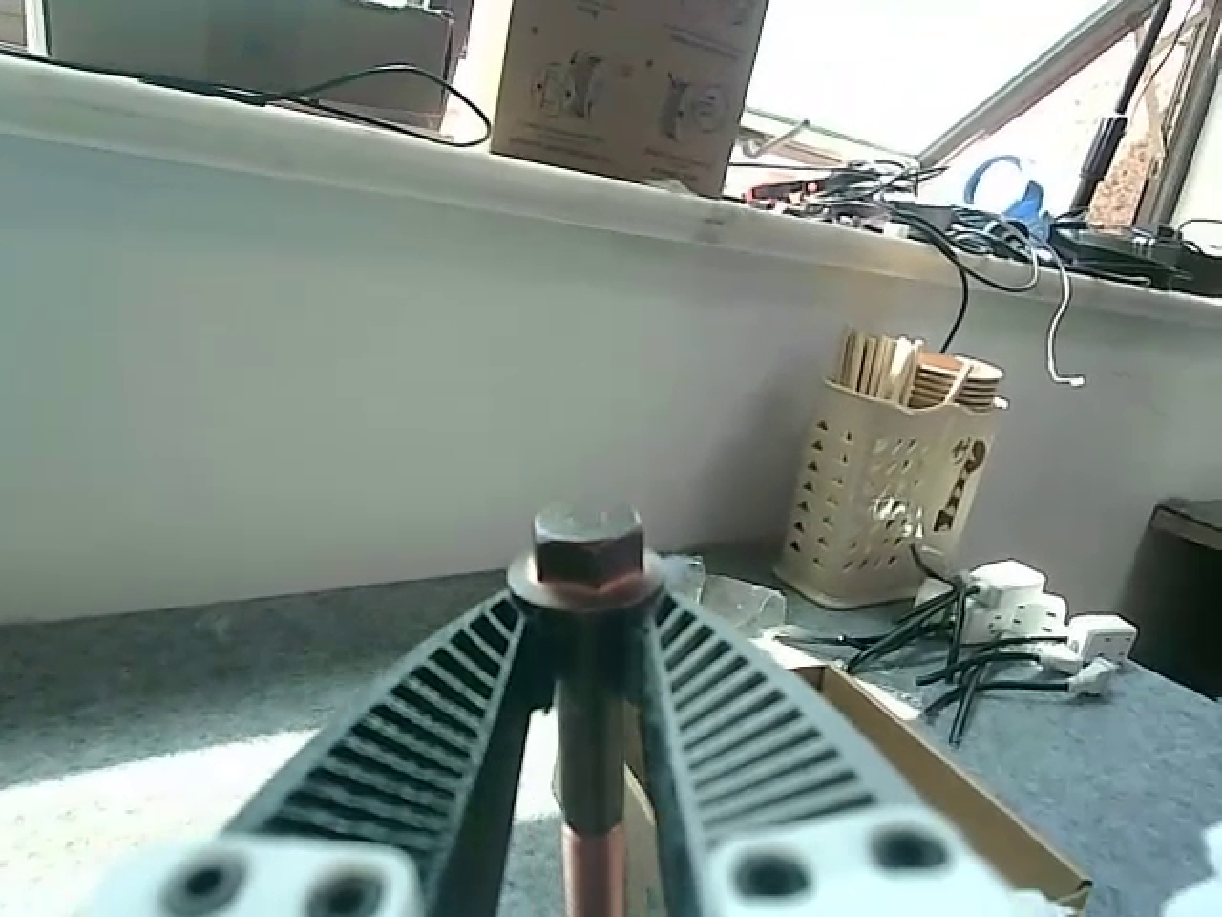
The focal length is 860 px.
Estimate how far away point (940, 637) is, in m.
0.60
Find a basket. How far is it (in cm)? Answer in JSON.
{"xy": [888, 476], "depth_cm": 61.2}
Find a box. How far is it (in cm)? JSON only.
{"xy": [617, 86], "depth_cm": 54.1}
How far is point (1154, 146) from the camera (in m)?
1.27
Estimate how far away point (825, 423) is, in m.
0.63
